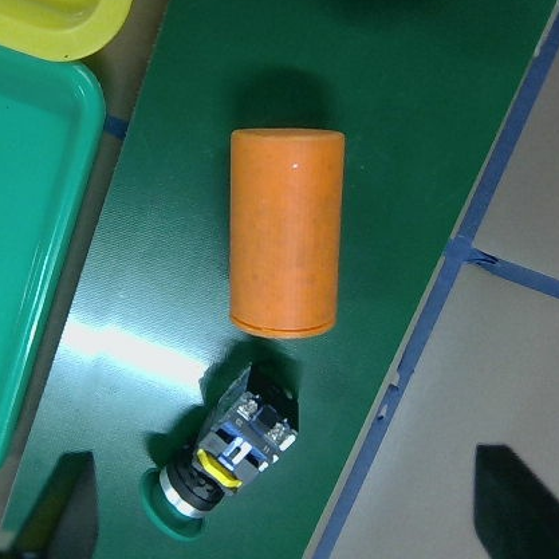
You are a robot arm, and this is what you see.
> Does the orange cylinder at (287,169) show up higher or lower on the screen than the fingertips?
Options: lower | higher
higher
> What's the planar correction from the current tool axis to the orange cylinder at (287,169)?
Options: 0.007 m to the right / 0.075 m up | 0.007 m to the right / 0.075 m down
0.007 m to the right / 0.075 m up
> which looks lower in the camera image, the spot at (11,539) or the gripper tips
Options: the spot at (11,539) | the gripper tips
the spot at (11,539)
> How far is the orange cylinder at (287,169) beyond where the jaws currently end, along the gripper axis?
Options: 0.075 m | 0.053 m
0.075 m
